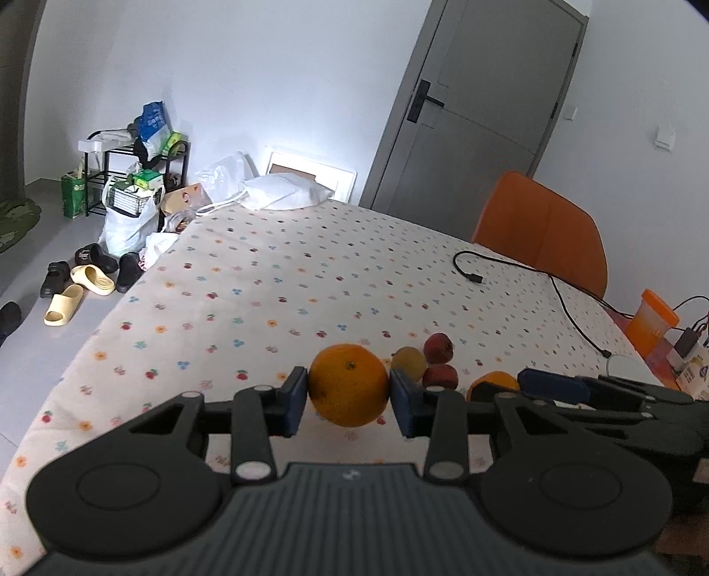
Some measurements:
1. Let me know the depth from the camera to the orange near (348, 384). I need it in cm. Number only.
13.0
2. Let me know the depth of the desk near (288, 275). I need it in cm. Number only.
29.4
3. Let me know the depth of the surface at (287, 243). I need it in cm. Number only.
34.3
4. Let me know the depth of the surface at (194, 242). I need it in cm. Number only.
28.7
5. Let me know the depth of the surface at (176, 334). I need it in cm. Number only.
19.4
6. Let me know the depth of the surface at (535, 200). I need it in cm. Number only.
73.8
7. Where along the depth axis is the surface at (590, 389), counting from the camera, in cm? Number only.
16.6
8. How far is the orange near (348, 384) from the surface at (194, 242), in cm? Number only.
23.3
